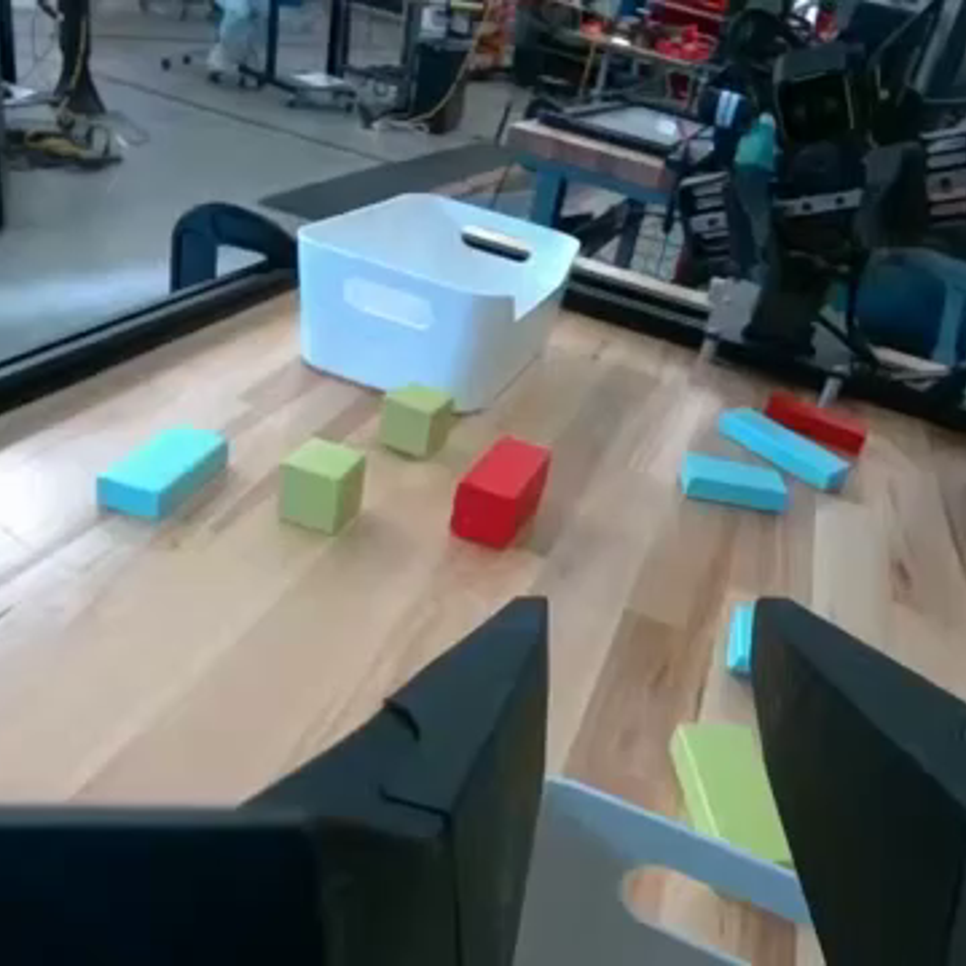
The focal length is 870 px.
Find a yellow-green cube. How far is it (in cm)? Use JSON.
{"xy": [326, 465], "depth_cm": 38.9}
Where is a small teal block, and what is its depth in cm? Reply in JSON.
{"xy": [165, 470], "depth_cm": 38.1}
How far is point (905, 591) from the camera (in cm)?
46.5
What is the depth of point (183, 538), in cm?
36.3
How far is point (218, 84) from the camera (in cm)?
533.7
